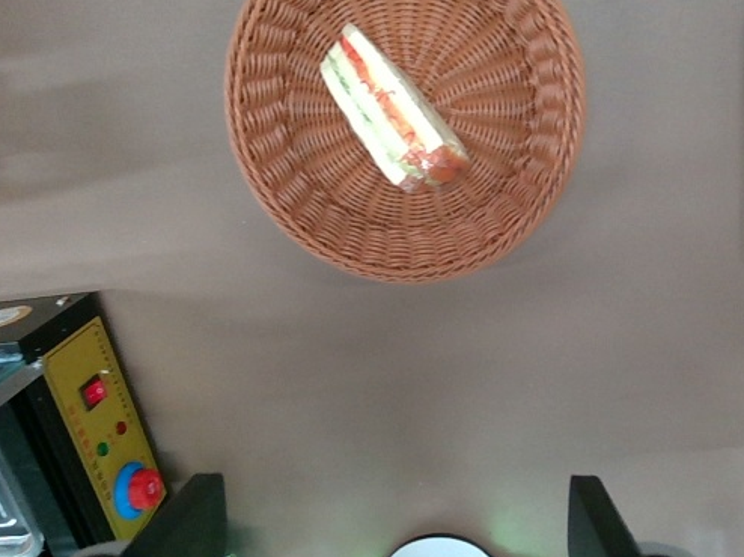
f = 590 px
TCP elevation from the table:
41.9cm.
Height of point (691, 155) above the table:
0.0cm.
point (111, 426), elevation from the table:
6.0cm.
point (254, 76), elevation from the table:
4.1cm.
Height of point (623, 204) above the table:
0.0cm.
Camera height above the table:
55.0cm.
